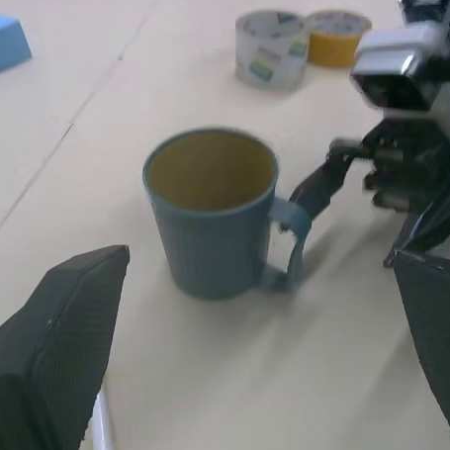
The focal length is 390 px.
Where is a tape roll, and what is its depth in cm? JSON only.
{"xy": [273, 70], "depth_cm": 46.5}
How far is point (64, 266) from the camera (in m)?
0.079
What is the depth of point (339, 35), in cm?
48.8
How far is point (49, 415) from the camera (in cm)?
6.2
